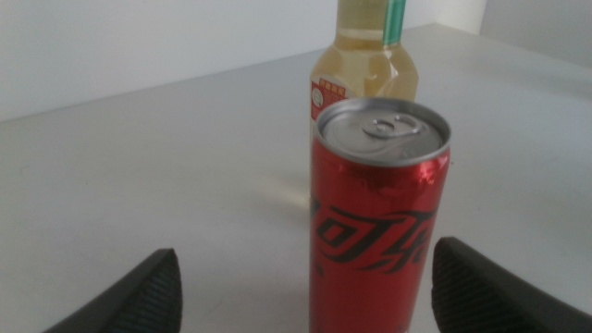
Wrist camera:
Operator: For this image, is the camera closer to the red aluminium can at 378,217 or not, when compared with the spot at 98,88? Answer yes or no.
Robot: Yes
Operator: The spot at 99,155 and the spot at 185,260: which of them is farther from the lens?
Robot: The spot at 99,155
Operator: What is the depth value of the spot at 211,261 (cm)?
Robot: 31 cm
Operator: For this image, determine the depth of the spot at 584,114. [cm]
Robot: 51 cm
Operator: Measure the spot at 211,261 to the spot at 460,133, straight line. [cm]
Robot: 31 cm
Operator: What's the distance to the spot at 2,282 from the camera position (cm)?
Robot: 29 cm
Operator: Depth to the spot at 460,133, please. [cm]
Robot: 47 cm
